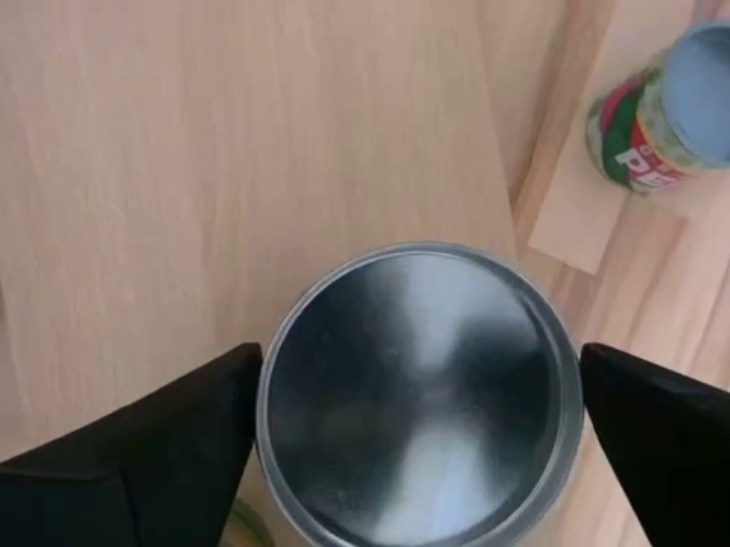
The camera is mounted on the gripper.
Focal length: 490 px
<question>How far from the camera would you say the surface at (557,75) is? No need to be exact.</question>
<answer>26cm</answer>
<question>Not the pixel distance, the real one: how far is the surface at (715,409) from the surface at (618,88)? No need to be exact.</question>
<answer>22cm</answer>
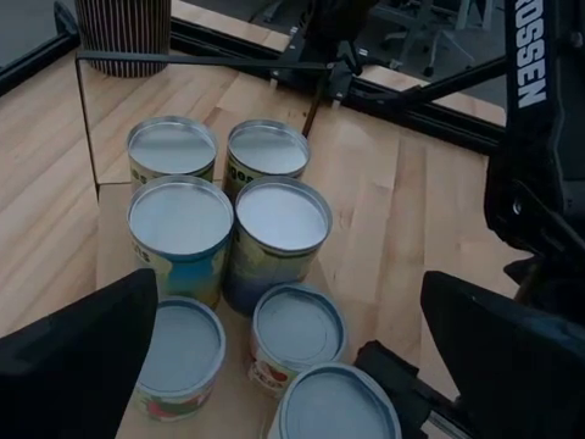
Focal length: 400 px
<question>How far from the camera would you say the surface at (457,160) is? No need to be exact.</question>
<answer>64cm</answer>
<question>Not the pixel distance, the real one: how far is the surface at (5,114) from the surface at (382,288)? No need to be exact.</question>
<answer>49cm</answer>
